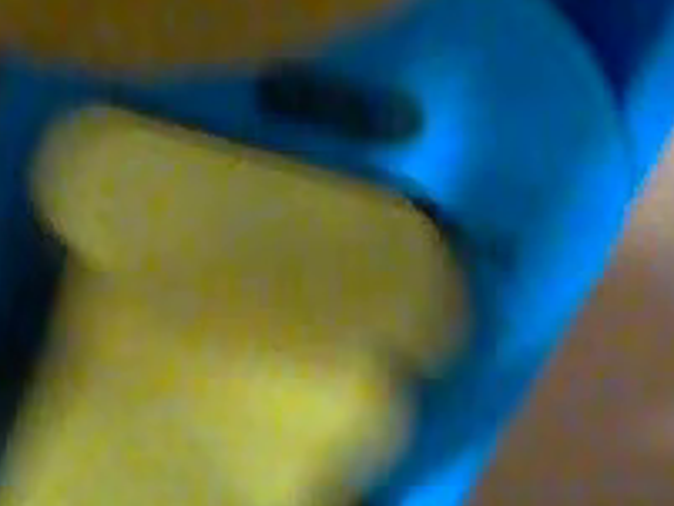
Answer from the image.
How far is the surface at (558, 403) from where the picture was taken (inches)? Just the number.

6

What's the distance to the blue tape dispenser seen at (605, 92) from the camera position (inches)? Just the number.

3

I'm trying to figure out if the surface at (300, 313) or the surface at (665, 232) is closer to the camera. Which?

surface at (300, 313)

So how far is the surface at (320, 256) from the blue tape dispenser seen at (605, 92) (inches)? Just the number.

1

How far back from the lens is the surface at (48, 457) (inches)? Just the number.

3

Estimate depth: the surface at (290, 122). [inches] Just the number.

3

